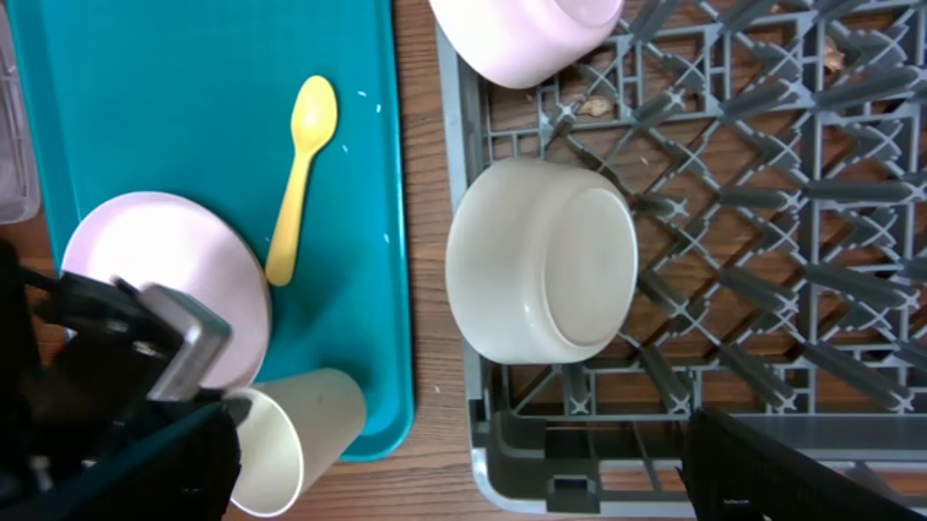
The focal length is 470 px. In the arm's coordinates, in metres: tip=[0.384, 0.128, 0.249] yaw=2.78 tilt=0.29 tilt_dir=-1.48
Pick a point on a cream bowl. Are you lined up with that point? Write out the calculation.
Cream bowl: at (543, 261)
Spot straight below the gripper: (496, 288)
Offset right in the picture ≈ 0.021 m
Offset up in the picture ≈ 0.014 m
Picture right, in the arm's axes = (cos(yaw), sin(yaw)) = (cos(2.78), sin(2.78)) = (-0.935, 0.354)
Picture up, in the arm's axes = (-sin(yaw), cos(yaw)) = (-0.354, -0.935)
Move = offset right · picture right + offset up · picture up = 0.021 · (-0.935, 0.354) + 0.014 · (-0.354, -0.935) = (-0.025, -0.006) m
New position = tip + move = (0.384, 0.128) + (-0.025, -0.006) = (0.359, 0.122) m
Length of the move = √((-0.025)² + (-0.006)²) = 0.026 m
Lined up (within 0.02 m)? 0.026 ≥ 0.02, so no
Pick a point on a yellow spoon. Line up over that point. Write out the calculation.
Yellow spoon: at (300, 174)
Spot straight below the gripper: (496, 288)
Offset right in the picture ≈ -0.152 m
Offset up in the picture ≈ 0.054 m
Picture right, in the arm's axes = (cos(yaw), sin(yaw)) = (cos(2.78), sin(2.78)) = (-0.935, 0.354)
Picture up, in the arm's axes = (-sin(yaw), cos(yaw)) = (-0.354, -0.935)
Move = offset right · picture right + offset up · picture up = -0.152 · (-0.935, 0.354) + 0.054 · (-0.354, -0.935) = (0.123, -0.104) m
New position = tip + move = (0.384, 0.128) + (0.123, -0.104) = (0.507, 0.024) m
Length of the move = √(0.123² + (-0.104)²) = 0.161 m
Lined up already (within 0.02 m)? 0.161 ≥ 0.02, so no
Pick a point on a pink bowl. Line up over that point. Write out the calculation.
Pink bowl: at (522, 36)
Spot straight below the gripper: (496, 288)
Offset right in the picture ≈ 0.009 m
Offset up in the picture ≈ 0.116 m
Picture right, in the arm's axes = (cos(yaw), sin(yaw)) = (cos(2.78), sin(2.78)) = (-0.935, 0.354)
Picture up, in the arm's axes = (-sin(yaw), cos(yaw)) = (-0.354, -0.935)
Move = offset right · picture right + offset up · picture up = 0.009 · (-0.935, 0.354) + 0.116 · (-0.354, -0.935) = (-0.049, -0.105) m
New position = tip + move = (0.384, 0.128) + (-0.049, -0.105) = (0.335, 0.023) m
Length of the move = √((-0.049)² + (-0.105)²) = 0.116 m
Lined up already (within 0.02 m)? 0.116 ≥ 0.02, so no
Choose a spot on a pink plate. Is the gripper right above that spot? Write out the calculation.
Pink plate: at (167, 268)
Spot straight below the gripper: (496, 288)
Offset right in the picture ≈ -0.278 m
Offset up in the picture ≈ -0.023 m (measured parallel to the ground, though from here the point appears above the landing spot)
Picture right, in the arm's axes = (cos(yaw), sin(yaw)) = (cos(2.78), sin(2.78)) = (-0.935, 0.354)
Picture up, in the arm's axes = (-sin(yaw), cos(yaw)) = (-0.354, -0.935)
Move = offset right · picture right + offset up · picture up = -0.278 · (-0.935, 0.354) + (-0.023) · (-0.354, -0.935) = (0.268, -0.077) m
New position = tip + move = (0.384, 0.128) + (0.268, -0.077) = (0.652, 0.051) m
Length of the move = √(0.268² + (-0.077)²) = 0.279 m
Lined up (within 0.02 m)? 0.279 ≥ 0.02, so no
